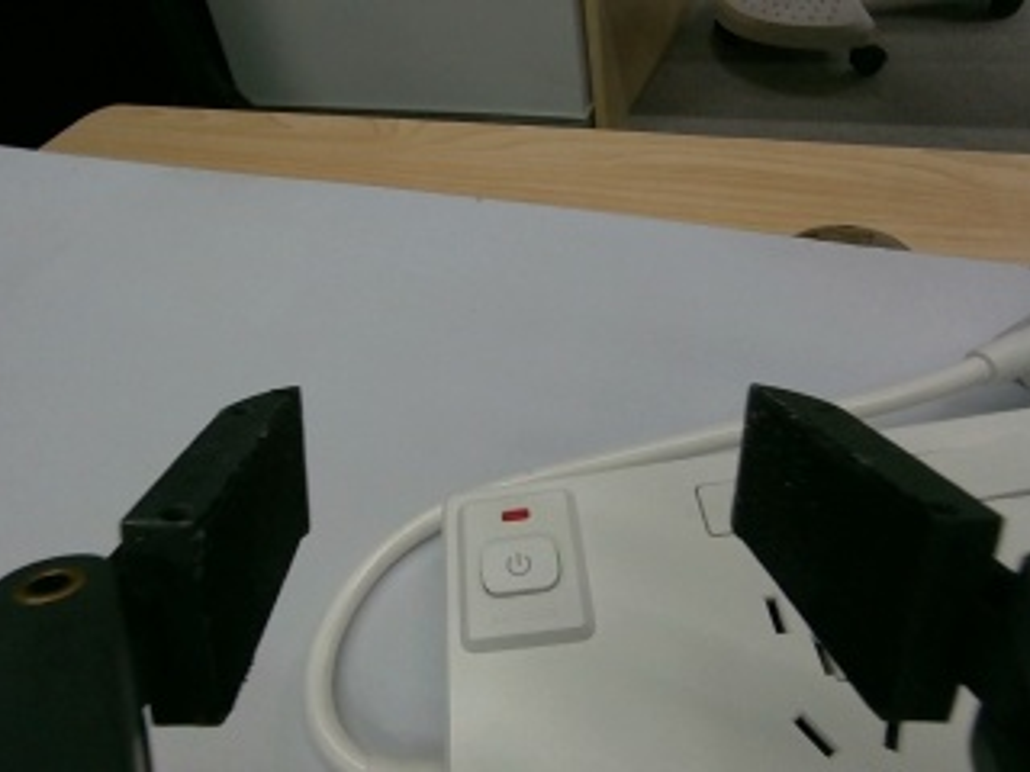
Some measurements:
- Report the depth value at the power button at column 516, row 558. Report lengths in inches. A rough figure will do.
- ~6 inches
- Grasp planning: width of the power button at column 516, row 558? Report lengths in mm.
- ~17 millimeters
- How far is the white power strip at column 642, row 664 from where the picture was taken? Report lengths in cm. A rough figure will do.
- ~14 centimeters
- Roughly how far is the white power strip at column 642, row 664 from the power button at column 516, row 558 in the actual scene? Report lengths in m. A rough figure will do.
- ~0.04 meters
